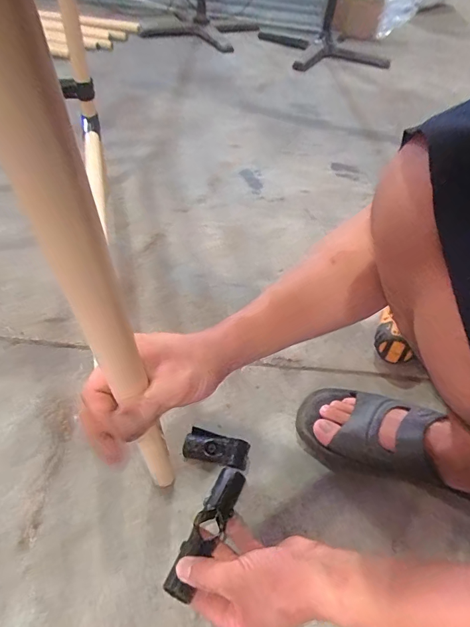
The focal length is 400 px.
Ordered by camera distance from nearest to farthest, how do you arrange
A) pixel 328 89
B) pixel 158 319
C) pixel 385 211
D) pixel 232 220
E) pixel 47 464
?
pixel 385 211
pixel 47 464
pixel 158 319
pixel 232 220
pixel 328 89

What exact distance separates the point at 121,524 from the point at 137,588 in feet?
0.23

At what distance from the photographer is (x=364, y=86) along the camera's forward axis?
5.335 feet

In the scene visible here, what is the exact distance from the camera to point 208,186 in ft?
3.21

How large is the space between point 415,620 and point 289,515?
0.23 meters

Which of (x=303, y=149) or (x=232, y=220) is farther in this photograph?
(x=303, y=149)

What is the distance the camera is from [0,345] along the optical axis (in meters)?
0.64

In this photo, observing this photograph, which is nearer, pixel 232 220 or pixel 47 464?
pixel 47 464

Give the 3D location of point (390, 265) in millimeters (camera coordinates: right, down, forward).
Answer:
(107, -33, 274)

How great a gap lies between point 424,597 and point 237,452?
26.5 cm

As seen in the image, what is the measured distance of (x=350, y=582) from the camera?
0.31 meters

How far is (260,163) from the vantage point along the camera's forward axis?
1.08 meters

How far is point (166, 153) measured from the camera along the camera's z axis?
108.8cm

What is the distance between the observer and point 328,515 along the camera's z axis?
490mm

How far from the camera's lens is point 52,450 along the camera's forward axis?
523 millimetres

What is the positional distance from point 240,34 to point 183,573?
7.489ft

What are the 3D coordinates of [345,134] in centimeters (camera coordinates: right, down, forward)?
(33.5, -54.3, 120.4)

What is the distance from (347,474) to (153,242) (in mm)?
557

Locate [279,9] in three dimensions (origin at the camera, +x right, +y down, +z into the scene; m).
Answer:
(0.239, -1.644, 2.150)

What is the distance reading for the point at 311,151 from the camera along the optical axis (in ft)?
3.75

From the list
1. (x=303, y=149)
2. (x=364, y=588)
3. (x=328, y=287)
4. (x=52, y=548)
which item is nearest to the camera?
(x=364, y=588)

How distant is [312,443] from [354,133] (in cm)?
101.6

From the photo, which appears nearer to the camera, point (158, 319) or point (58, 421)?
point (58, 421)
